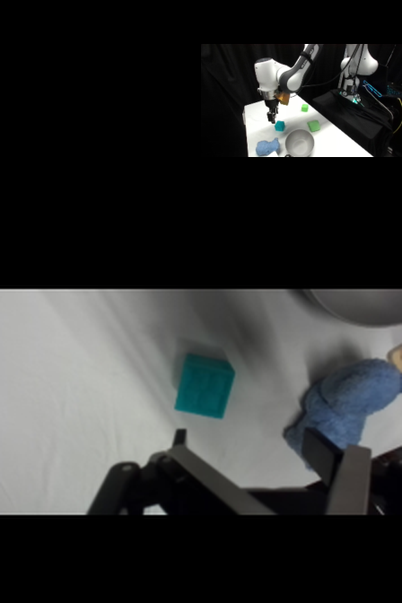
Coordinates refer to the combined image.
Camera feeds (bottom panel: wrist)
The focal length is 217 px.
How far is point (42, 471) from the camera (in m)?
0.328
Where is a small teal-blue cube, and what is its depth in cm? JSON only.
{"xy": [205, 385], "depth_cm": 23.6}
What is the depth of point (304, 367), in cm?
27.0
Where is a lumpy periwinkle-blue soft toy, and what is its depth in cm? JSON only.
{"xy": [350, 402], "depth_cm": 22.9}
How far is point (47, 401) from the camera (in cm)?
28.8
